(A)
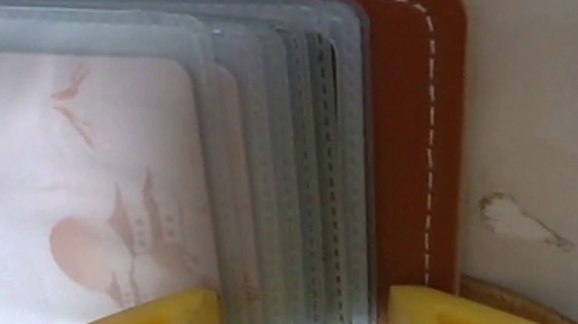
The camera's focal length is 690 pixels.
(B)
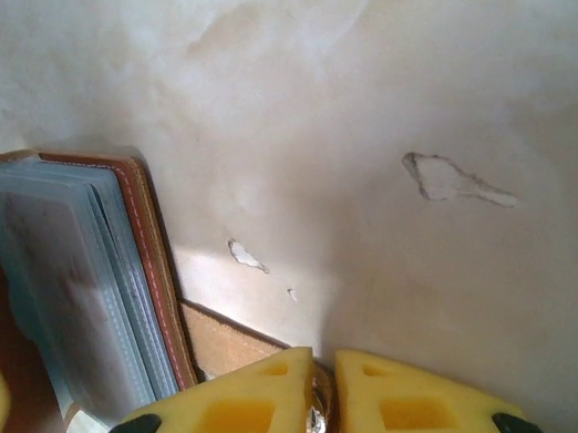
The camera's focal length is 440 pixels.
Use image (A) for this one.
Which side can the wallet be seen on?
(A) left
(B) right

B

